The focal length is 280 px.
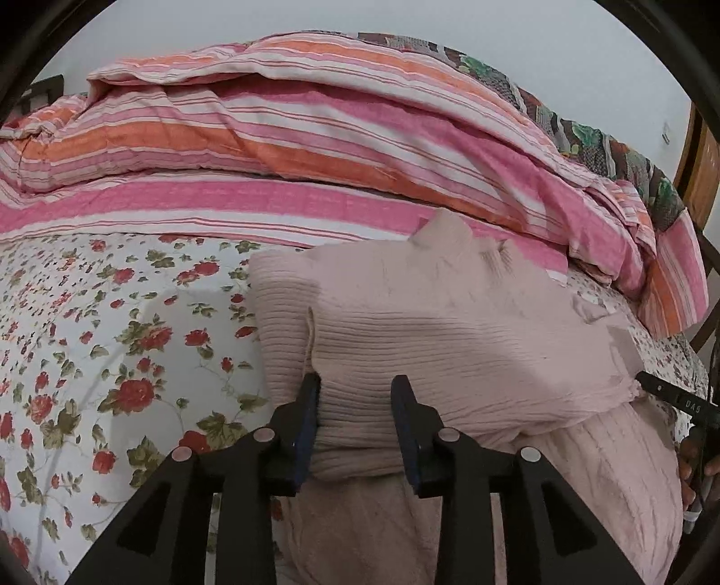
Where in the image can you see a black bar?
(675, 396)

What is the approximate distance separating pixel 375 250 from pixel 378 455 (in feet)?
0.533

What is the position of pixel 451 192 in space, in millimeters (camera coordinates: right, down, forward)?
(111, -140, 287)

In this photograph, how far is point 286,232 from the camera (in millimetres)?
231

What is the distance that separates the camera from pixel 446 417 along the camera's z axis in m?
0.113

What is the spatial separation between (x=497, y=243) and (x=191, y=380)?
12.67 inches

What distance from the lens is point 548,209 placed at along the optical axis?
0.286 meters

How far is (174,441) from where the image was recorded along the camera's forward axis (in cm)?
9.2

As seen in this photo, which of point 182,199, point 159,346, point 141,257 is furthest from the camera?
point 182,199

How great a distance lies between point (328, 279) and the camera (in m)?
0.174

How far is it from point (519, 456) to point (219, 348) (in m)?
0.144

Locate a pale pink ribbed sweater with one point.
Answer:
(450, 342)

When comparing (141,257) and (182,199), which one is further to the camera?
(182,199)

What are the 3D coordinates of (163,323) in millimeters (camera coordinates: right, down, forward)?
(-115, 6, 136)

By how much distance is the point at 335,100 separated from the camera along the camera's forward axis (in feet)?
0.718

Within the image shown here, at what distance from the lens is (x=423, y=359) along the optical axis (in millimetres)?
132

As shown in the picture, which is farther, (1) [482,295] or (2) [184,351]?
(1) [482,295]

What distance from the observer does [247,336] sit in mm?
149

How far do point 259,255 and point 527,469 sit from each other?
16.6cm
